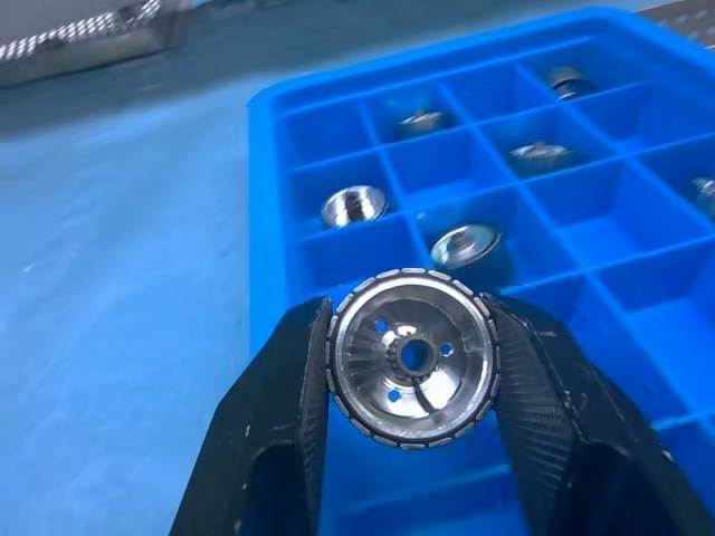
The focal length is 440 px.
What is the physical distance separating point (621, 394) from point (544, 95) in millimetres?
224

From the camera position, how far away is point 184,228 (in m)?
0.299

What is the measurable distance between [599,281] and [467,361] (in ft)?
0.289

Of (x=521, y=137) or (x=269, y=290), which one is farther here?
(x=521, y=137)

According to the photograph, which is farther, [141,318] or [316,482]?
[141,318]

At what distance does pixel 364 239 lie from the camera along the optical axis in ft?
0.668

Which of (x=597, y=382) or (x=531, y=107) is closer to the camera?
(x=597, y=382)

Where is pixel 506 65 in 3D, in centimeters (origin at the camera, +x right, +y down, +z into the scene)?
(9.3, -12.5, 26.2)

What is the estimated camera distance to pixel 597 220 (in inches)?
8.24

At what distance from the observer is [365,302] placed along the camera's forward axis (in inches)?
3.94

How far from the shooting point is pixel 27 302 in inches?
10.97

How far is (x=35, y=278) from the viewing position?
11.55 inches

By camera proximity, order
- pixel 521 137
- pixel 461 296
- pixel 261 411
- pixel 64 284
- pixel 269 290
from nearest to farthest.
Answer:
pixel 261 411 → pixel 461 296 → pixel 269 290 → pixel 521 137 → pixel 64 284

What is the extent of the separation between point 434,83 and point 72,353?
262mm

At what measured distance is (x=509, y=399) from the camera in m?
0.087

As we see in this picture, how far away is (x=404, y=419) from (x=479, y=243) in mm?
115

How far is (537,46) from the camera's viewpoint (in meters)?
0.265

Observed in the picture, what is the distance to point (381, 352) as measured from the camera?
9.9 cm

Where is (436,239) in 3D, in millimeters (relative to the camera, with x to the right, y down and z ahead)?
(38, -15, 203)

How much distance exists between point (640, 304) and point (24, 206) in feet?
1.407

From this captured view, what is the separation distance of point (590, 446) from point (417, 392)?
0.040 m

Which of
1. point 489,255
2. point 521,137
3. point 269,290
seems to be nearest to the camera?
point 269,290

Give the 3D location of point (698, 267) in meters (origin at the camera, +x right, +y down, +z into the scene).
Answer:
(0.133, -0.002, 0.166)
